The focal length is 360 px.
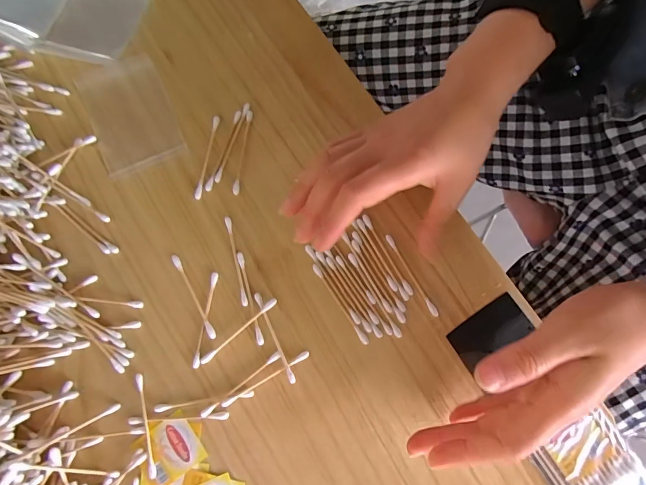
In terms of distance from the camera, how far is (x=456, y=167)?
9.36 inches

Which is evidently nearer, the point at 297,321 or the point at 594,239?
the point at 297,321

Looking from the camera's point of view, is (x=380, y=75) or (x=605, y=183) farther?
(x=380, y=75)

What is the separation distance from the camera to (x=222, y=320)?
0.27 m

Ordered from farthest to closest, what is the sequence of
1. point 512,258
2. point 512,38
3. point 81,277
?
point 512,258, point 81,277, point 512,38

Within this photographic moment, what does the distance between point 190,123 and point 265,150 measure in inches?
2.79

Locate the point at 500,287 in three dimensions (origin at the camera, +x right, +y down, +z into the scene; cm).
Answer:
(13.7, 3.5, 28.0)

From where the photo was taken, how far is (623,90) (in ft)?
0.89

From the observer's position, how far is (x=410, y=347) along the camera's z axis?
27.2 cm

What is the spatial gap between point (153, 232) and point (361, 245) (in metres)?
0.16

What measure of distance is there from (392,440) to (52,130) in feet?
1.21

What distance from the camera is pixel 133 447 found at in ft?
0.85

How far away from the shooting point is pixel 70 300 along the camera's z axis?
26.7cm

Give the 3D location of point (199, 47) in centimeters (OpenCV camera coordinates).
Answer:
(-11.0, -17.3, 32.2)

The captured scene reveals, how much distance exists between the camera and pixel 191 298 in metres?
0.28

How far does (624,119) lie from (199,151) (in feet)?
1.08

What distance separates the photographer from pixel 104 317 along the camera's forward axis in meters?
0.27

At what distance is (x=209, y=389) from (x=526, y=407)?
0.21 m

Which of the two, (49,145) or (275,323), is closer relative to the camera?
(275,323)

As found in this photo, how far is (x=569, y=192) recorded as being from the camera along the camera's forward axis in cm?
31.5

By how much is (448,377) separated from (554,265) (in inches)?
6.50

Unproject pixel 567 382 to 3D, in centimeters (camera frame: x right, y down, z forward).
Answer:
(12.8, 7.3, 18.9)

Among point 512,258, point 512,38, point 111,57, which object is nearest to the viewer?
point 512,38
